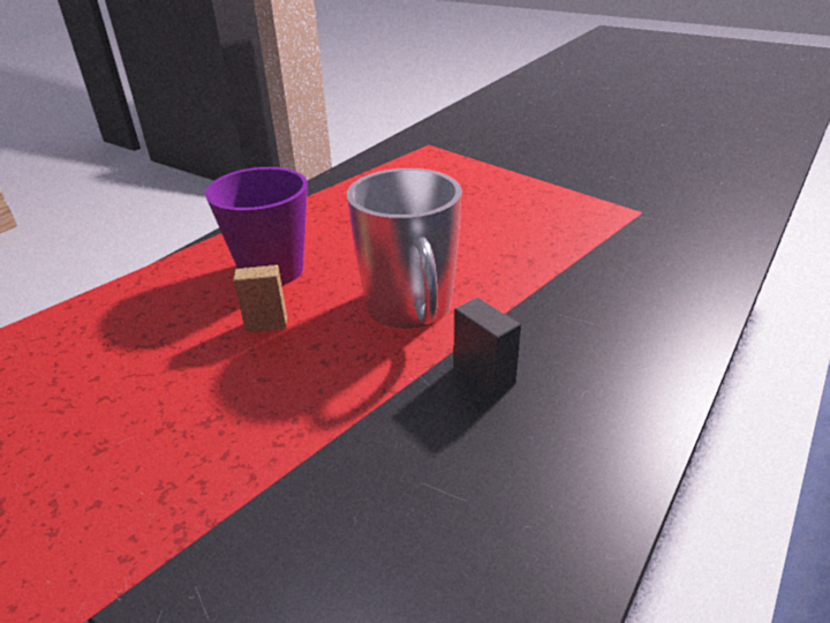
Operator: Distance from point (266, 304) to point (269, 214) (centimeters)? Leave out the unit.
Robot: 8.0
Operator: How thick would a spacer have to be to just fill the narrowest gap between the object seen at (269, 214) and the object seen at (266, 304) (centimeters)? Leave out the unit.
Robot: 4.2
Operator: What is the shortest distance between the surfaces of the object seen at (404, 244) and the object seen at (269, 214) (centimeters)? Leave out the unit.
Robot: 5.8
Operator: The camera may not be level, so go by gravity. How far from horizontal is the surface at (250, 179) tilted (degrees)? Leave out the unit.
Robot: 81
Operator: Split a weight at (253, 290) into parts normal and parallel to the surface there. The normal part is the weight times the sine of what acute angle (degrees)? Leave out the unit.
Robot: 0
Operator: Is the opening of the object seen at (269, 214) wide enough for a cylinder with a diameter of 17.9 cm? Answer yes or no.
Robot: no
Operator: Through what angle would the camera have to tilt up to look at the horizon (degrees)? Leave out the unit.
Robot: 36
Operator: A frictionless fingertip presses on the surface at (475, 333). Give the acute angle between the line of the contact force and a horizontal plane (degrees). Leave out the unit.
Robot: 0
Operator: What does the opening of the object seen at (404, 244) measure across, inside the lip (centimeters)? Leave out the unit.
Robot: 8.4
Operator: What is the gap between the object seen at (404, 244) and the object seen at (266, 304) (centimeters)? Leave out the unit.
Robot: 6.6
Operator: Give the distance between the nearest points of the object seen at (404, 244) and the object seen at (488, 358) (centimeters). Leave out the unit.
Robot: 1.6
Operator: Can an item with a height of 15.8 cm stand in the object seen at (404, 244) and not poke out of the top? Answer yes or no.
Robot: no
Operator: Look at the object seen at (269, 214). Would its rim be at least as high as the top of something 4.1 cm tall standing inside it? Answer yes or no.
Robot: yes
